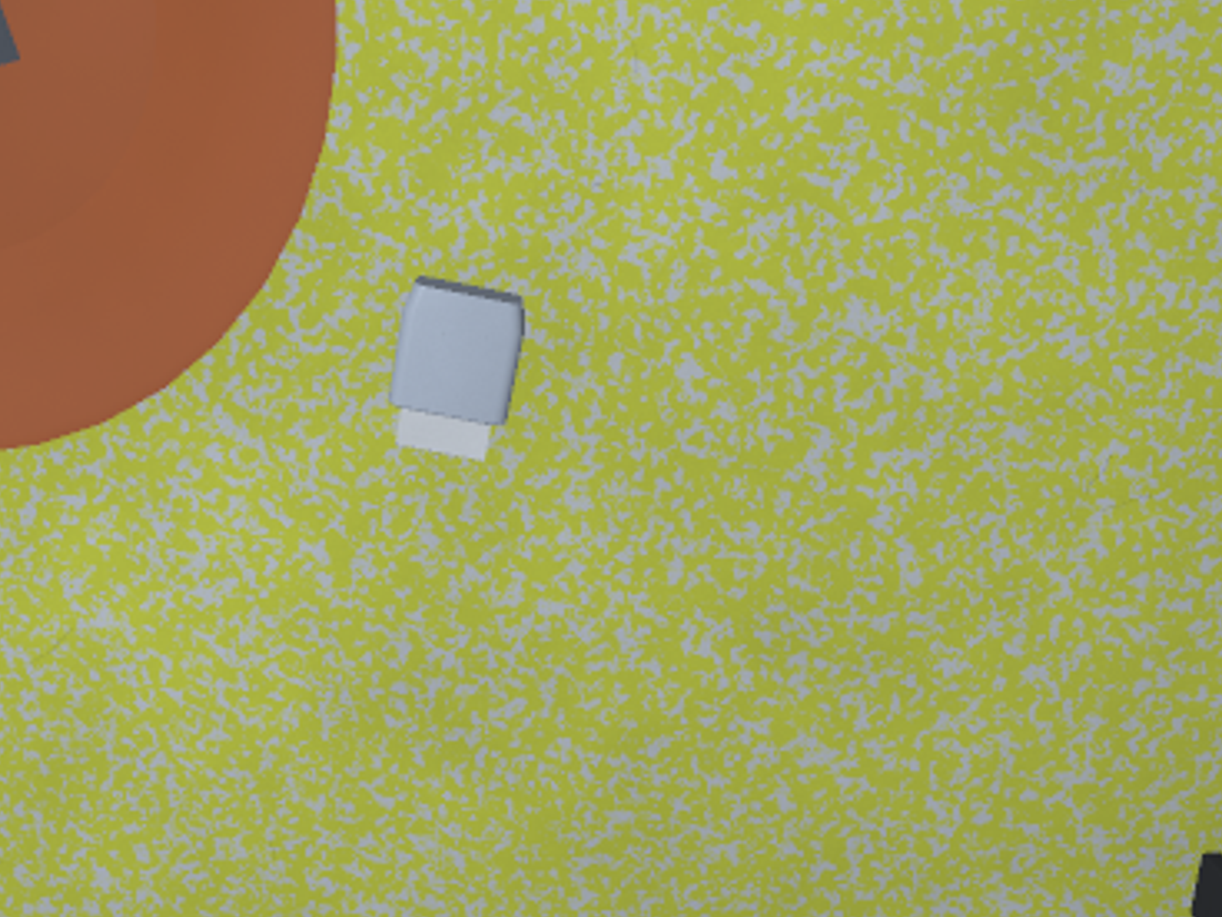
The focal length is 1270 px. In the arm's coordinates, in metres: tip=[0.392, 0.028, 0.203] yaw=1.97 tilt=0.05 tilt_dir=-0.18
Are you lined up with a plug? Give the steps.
Plug: pixel (456, 367)
Spot straight below the gripper: (505, 325)
Gap right in the image ≈ -0.012 m
Gap up in the image ≈ -0.009 m
Image right, in the arm's axes = (cos(yaw), sin(yaw)) = (cos(1.97), sin(1.97)) = (-0.389, 0.921)
Image up, in the arm's axes = (-sin(yaw), cos(yaw)) = (-0.921, -0.389)
Move = gap right · image right + gap up · image up = -0.012 · (-0.389, 0.921) + (-0.009) · (-0.921, -0.389) = (0.013, -0.008) m
New position = tip + move = (0.392, 0.028) + (0.013, -0.008) = (0.405, 0.020) m
Length of the move = √(0.013² + (-0.008)²) = 0.015 m
Lined up (within 0.02 m)? 0.015 < 0.02, so yes
